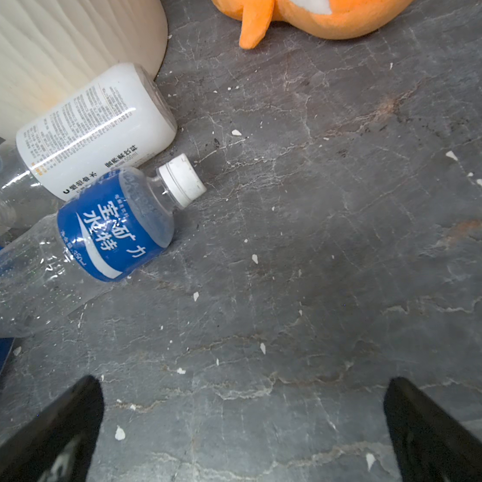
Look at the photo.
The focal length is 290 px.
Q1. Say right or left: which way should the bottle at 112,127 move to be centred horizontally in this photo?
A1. right

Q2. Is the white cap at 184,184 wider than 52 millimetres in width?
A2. No.

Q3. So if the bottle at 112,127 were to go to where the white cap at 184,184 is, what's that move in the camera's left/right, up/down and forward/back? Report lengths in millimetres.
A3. 52 right, then 39 down, then 6 back

